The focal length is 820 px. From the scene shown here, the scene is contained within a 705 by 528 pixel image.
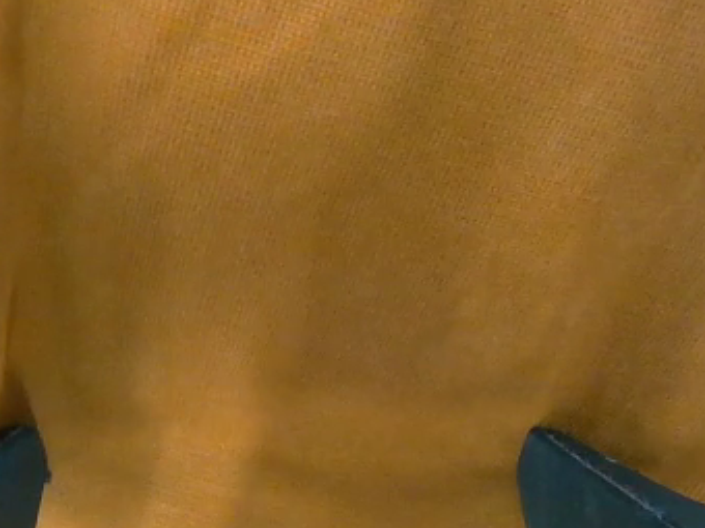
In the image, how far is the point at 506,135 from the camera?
0.133 meters

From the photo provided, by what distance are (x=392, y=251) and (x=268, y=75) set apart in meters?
0.035

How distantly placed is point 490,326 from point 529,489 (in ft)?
0.098

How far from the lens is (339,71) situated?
127mm

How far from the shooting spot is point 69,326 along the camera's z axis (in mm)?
137

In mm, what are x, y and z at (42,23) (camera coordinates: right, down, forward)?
(-47, -36, 122)

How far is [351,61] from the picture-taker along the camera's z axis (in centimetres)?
12.7

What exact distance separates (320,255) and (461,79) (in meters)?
0.035

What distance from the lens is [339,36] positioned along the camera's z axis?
126 mm

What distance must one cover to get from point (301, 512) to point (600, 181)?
77 mm

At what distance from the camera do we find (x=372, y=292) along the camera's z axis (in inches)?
5.43

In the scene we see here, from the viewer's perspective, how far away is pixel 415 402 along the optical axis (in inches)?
5.63

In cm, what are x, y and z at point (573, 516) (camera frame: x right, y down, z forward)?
(3.3, 3.8, 12.2)

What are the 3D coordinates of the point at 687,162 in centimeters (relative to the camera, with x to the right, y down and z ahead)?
(5.4, -1.6, 13.8)

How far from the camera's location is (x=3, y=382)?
5.22 inches

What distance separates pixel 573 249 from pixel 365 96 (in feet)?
0.140

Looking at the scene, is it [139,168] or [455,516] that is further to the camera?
[455,516]

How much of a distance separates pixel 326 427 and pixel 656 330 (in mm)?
59

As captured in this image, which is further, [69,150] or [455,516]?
[455,516]

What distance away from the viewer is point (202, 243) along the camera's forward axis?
13.4 cm
